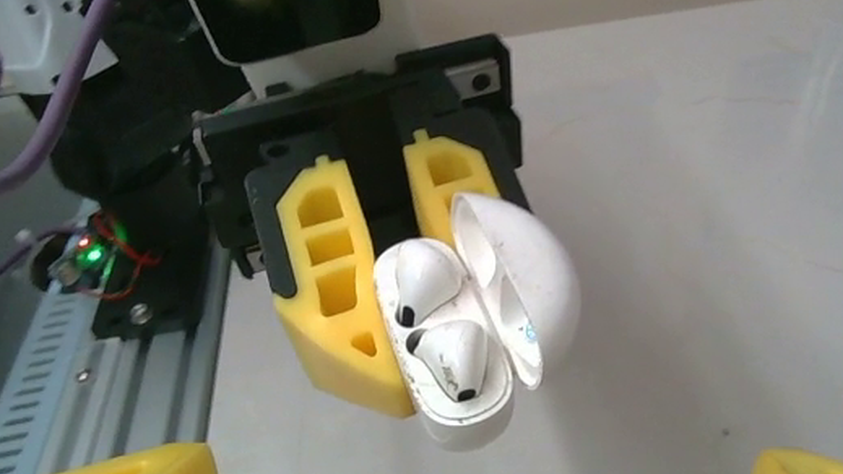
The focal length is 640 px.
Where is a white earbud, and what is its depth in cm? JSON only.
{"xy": [453, 346], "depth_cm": 12.4}
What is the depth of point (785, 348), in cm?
37.1
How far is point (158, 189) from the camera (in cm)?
43.1
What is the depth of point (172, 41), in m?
0.263
